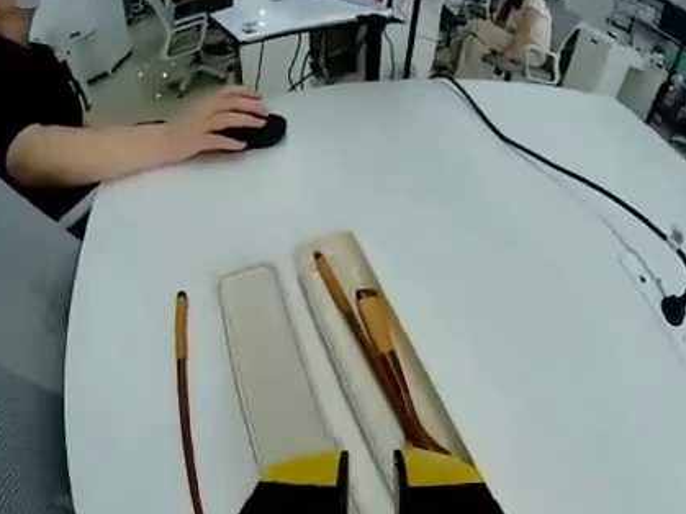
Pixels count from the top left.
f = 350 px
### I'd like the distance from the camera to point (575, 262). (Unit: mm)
294 mm.

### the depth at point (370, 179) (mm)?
366 mm.

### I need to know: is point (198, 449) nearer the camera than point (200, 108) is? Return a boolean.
True

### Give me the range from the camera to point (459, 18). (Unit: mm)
2136 mm.

